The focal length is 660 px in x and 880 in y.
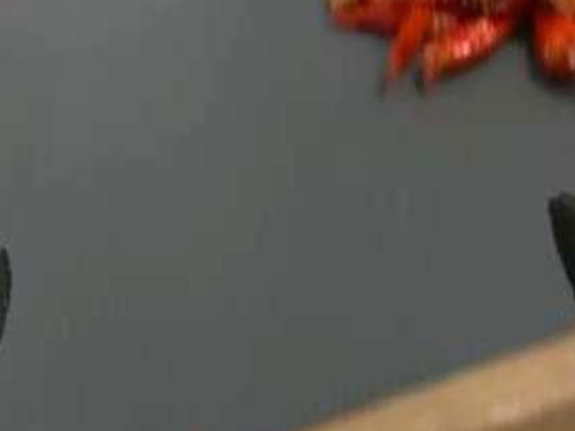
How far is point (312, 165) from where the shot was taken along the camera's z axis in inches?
9.08

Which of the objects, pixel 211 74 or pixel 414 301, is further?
pixel 211 74

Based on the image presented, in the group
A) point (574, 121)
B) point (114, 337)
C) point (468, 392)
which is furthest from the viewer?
point (574, 121)

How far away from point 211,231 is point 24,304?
0.206 ft

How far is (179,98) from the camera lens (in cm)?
28.6

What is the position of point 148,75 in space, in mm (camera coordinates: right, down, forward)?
(-67, -51, 308)

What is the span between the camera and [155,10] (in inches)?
14.58

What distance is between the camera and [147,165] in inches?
9.84

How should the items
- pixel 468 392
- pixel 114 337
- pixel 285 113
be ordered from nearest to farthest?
pixel 468 392
pixel 114 337
pixel 285 113

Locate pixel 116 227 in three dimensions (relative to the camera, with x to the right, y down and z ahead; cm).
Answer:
(-6.0, 0.3, 22.4)

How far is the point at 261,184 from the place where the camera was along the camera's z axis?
0.23 meters

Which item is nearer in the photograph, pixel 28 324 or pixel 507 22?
pixel 28 324

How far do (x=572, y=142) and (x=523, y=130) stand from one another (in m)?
0.02

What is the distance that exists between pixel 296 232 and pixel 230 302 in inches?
1.19

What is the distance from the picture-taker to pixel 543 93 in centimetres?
23.8

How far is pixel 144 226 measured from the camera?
22.3cm

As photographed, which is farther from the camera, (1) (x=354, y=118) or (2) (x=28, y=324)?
(1) (x=354, y=118)

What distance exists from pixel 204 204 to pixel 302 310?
5.9 centimetres

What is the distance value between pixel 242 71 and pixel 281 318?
0.14 meters

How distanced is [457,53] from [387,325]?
0.11 metres

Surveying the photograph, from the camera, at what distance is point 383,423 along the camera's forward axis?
15.3 centimetres

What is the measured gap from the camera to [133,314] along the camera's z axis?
0.628ft

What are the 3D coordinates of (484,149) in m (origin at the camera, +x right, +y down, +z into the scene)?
(0.063, -0.016, 0.220)
